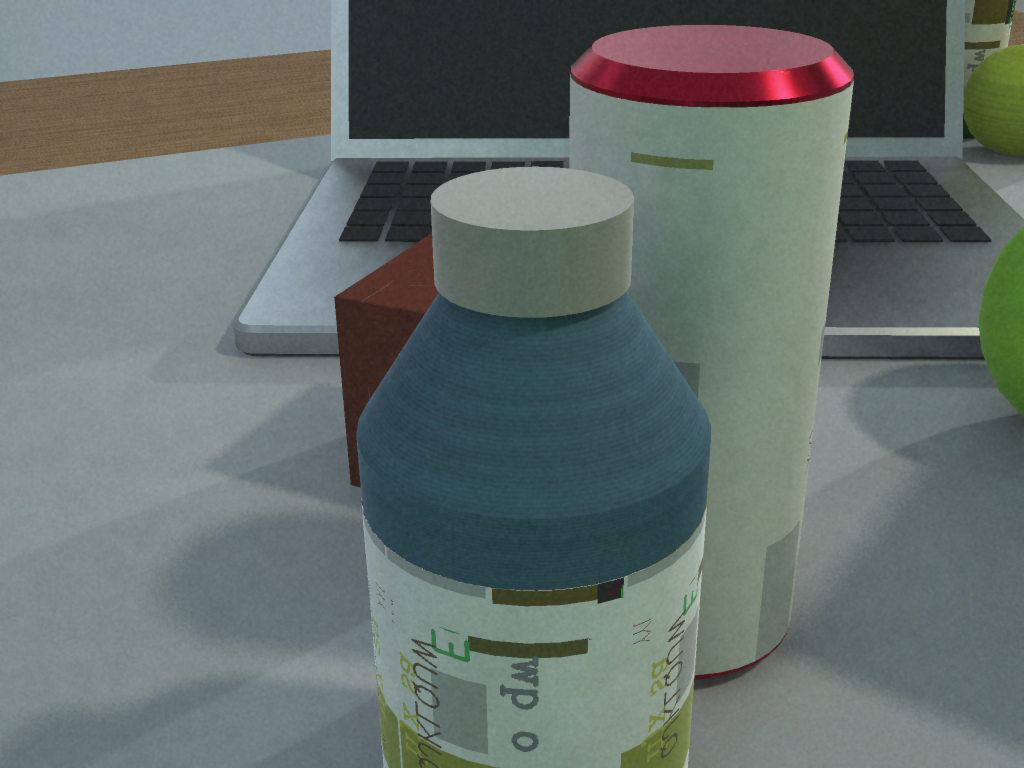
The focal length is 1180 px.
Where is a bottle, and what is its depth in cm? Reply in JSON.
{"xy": [534, 495], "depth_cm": 16.7}
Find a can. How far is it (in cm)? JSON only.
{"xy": [730, 274], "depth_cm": 21.6}
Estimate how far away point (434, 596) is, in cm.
17.8
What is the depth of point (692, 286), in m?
0.217
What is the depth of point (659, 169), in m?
0.210
